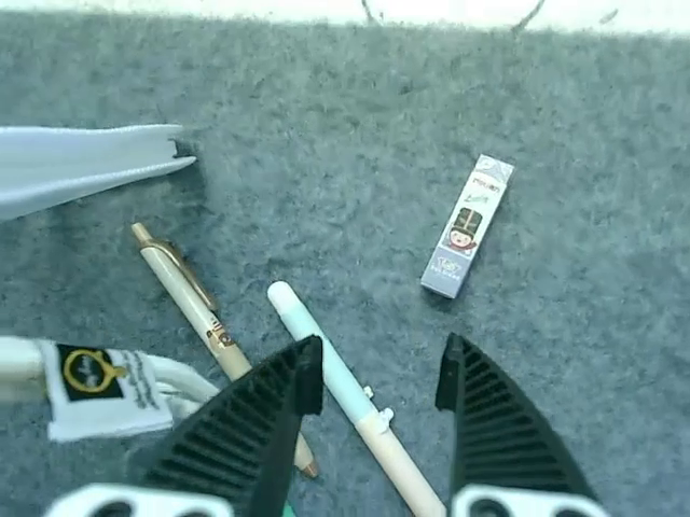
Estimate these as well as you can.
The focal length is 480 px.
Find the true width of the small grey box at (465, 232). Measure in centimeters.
It's about 1.6 centimeters across.
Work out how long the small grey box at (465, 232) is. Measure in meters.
0.061 meters.
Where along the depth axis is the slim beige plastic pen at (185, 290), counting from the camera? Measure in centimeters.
I'd say 22.7 centimeters.
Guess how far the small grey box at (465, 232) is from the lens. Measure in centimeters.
Approximately 20.1 centimeters.
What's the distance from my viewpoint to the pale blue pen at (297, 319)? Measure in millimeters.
Close to 215 millimeters.
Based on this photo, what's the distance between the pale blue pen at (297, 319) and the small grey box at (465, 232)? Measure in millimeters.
~82 millimeters
